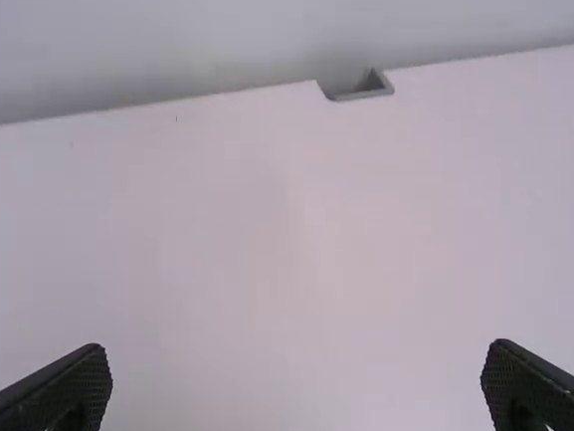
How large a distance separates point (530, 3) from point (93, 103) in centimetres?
42.1

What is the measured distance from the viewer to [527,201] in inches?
11.56

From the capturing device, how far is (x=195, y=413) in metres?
0.19

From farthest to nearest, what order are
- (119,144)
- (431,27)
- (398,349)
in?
(431,27)
(119,144)
(398,349)

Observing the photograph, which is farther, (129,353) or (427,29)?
(427,29)

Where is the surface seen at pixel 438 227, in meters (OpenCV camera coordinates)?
(0.106, 0.008, 0.270)

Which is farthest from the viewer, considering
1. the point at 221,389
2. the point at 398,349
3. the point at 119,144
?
the point at 119,144

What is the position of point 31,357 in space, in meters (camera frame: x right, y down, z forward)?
(-0.128, 0.071, 0.194)

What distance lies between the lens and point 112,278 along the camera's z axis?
0.22 meters

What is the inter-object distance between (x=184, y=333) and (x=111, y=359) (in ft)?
0.12

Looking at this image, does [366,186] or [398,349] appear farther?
[366,186]

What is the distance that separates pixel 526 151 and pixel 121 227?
0.32m

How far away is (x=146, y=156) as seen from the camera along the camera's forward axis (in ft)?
0.90

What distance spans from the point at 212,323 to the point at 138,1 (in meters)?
0.22

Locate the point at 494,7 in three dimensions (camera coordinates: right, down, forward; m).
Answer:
(0.201, -0.201, 0.371)

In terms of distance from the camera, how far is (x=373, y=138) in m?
0.31

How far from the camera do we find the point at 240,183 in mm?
271

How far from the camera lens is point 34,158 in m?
0.26

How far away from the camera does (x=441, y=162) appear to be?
30.6 centimetres

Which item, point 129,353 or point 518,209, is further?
point 518,209

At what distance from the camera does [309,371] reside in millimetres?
206

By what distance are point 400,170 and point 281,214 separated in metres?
0.10

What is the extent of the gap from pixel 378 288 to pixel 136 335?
14.1 cm
